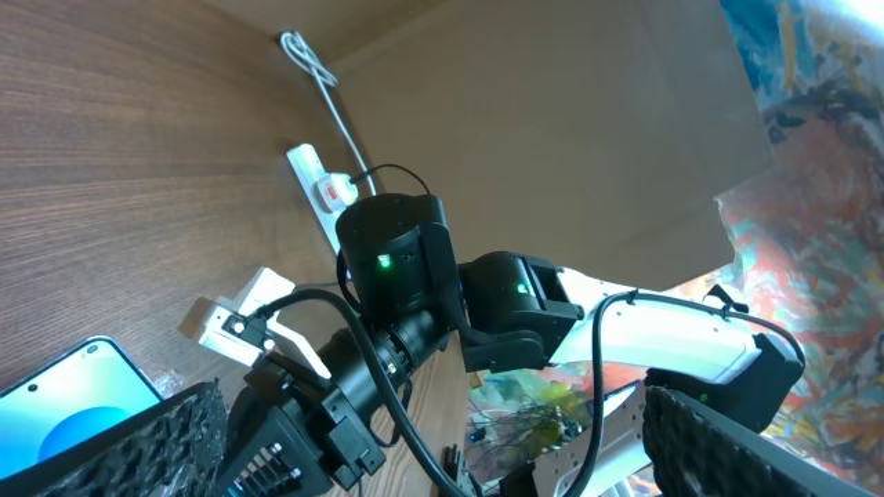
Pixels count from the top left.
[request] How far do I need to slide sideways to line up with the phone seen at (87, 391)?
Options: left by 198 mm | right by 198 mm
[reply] left by 198 mm
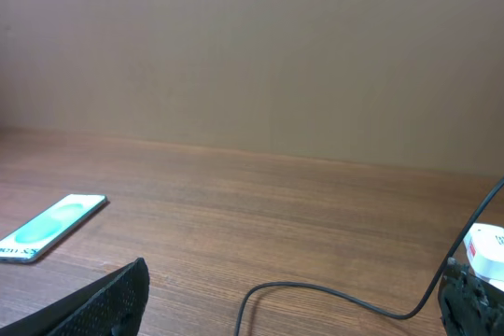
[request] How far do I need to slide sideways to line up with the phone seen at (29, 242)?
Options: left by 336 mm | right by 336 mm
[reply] left by 336 mm
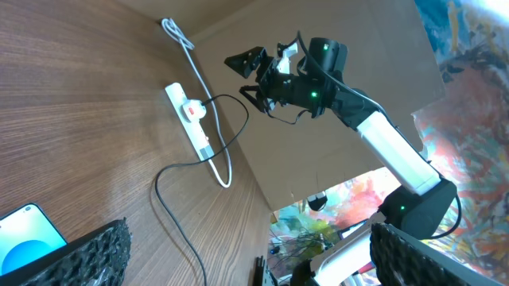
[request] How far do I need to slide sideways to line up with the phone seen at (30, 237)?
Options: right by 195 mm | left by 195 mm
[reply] left by 195 mm
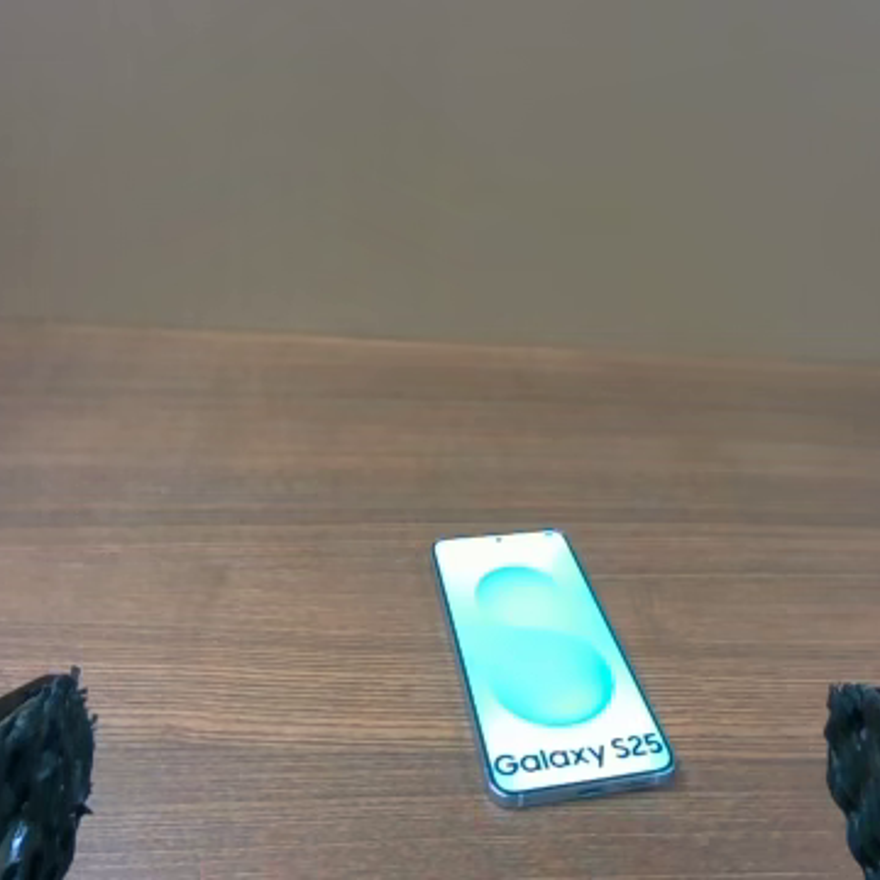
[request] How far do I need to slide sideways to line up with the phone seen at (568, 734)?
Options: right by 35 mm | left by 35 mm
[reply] right by 35 mm
